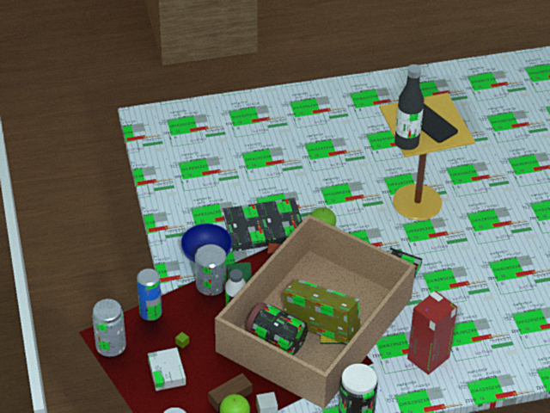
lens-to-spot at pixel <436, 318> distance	3.29 m
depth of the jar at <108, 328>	3.36 m
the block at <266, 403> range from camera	3.30 m
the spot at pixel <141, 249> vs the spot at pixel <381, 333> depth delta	1.03 m
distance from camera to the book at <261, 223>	3.71 m
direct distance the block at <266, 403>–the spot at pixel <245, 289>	0.28 m
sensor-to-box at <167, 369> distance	3.38 m
